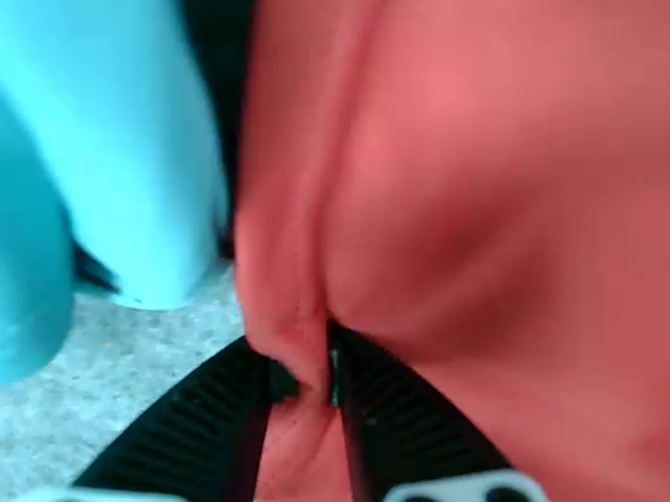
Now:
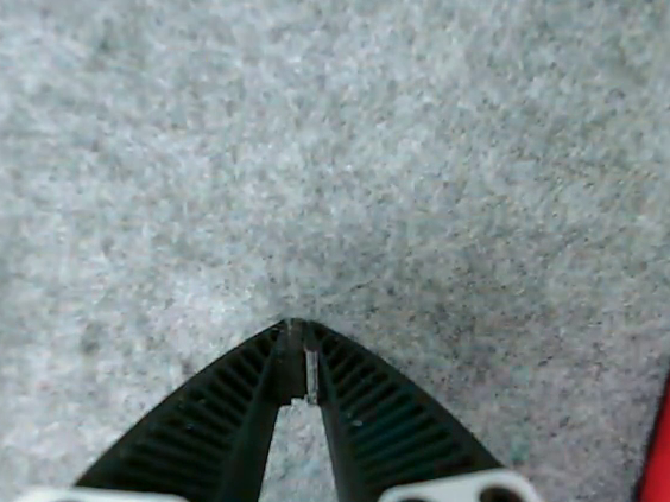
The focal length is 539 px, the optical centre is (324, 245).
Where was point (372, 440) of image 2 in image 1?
on the gripper
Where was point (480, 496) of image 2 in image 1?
on the gripper
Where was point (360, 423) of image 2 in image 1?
on the gripper
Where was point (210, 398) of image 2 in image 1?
on the gripper
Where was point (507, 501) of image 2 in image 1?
on the gripper
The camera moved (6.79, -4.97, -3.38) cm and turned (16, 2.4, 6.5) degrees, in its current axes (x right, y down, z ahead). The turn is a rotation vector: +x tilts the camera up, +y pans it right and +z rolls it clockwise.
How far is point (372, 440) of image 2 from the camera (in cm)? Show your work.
Match in image 1: it moves with the camera, so can't triangulate
Depth by eye ≈ 8.9 cm
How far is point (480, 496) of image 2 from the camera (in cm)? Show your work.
Match in image 1: it moves with the camera, so can't triangulate
Depth by eye ≈ 7.6 cm
